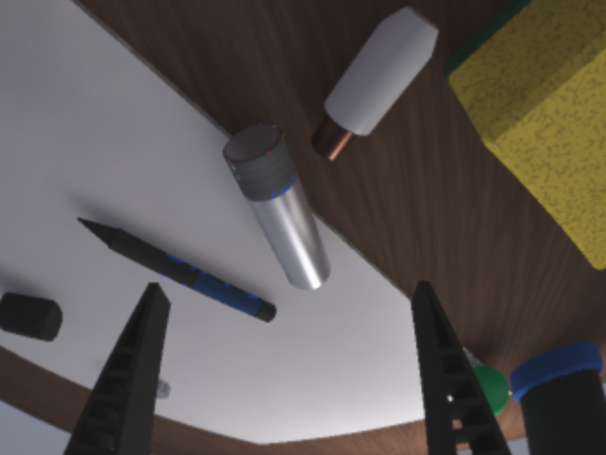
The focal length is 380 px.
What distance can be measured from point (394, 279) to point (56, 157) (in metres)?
0.157

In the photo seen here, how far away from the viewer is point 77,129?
114 mm

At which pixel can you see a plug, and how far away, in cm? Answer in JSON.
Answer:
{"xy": [375, 81], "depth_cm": 8.9}

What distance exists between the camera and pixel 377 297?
18.4 centimetres

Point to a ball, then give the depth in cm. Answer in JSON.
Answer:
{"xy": [493, 387], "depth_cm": 23.1}

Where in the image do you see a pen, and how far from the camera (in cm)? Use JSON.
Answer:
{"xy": [180, 271], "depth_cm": 16.0}

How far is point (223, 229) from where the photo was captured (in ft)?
0.492

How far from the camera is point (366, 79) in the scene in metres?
0.089

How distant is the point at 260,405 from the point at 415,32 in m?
0.343

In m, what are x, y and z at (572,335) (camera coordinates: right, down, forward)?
(0.207, 0.084, 0.235)

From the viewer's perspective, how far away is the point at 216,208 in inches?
5.56

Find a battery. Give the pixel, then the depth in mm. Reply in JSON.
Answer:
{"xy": [279, 203], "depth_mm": 114}

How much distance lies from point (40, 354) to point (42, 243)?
20.9 centimetres

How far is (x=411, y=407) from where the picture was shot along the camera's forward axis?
341mm

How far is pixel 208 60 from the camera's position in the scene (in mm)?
100

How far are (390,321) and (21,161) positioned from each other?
19.7 cm

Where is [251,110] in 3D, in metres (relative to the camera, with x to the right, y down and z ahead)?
(-0.016, -0.036, 0.113)

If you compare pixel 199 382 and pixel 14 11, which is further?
pixel 199 382

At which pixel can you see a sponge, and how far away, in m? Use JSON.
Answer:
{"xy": [589, 105], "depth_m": 0.063}

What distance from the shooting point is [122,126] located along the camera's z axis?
0.114m

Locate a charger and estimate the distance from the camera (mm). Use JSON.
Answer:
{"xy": [26, 316], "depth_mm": 188}
